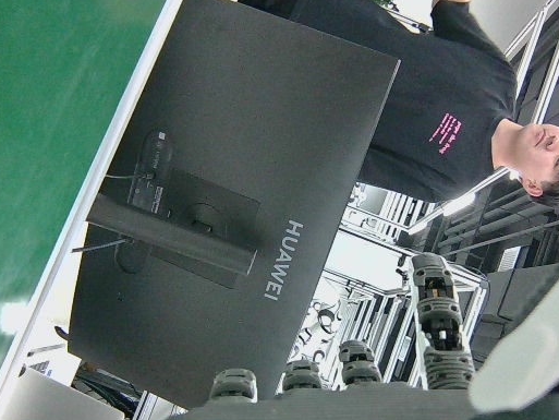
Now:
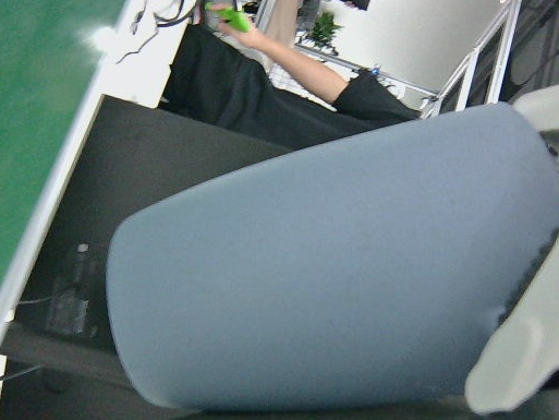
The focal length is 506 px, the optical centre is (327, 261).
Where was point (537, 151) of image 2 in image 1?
out of view
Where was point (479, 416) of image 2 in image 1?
on the gripper
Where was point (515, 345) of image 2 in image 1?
on the gripper
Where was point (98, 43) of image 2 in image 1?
out of view
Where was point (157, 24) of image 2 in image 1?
out of view
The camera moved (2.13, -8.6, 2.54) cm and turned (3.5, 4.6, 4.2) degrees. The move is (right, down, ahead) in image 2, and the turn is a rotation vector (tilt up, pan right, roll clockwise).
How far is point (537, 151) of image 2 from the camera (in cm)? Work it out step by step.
Same point in image 1: out of view, so can't triangulate
Estimated depth ≈ 11.7 cm
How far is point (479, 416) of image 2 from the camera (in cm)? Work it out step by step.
Same point in image 1: it moves with the camera, so can't triangulate
Estimated depth ≈ 9.2 cm
